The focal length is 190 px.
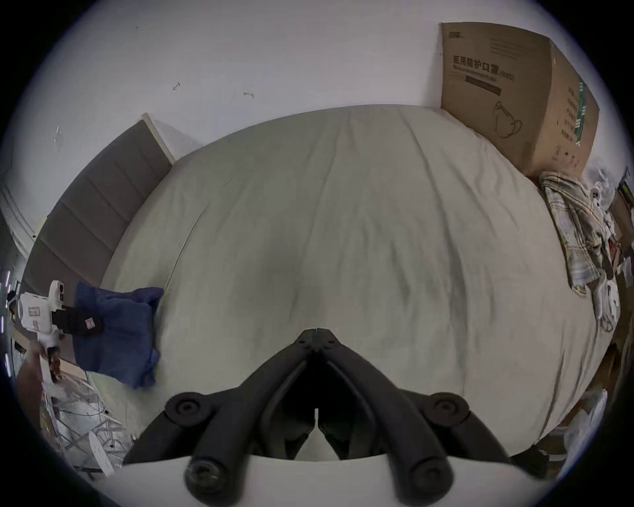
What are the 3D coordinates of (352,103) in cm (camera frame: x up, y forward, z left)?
(69.3, 67.7, -16.5)

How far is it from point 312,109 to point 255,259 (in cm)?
80.6

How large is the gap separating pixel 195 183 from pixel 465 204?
724 millimetres

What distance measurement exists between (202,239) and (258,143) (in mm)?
427

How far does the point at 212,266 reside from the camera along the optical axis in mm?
289

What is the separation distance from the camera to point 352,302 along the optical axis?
21.8cm

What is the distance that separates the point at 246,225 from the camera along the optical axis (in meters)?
0.326

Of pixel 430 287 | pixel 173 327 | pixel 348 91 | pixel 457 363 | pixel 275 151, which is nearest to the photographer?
pixel 457 363

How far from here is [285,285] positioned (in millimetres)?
246

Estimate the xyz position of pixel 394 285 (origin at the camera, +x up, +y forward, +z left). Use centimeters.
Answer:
(-3.9, 21.9, -9.6)

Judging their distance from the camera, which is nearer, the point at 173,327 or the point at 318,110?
the point at 173,327

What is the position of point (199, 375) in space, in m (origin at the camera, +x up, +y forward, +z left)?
(-0.169, 0.190, 0.163)

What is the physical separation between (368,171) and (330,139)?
0.204 meters

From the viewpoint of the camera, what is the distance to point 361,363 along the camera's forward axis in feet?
0.223

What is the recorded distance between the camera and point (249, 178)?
423mm

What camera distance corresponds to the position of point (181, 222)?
38.9 centimetres

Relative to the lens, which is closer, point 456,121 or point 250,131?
point 456,121

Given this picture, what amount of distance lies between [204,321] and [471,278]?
1.267 ft

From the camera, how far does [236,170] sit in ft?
1.539

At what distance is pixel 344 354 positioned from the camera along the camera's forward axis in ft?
0.240

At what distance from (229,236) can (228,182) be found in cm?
21.0

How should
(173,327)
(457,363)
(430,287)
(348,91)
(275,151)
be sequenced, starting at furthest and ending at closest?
(348,91) > (275,151) > (173,327) > (430,287) > (457,363)

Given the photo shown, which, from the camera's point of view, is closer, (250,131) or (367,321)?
(367,321)
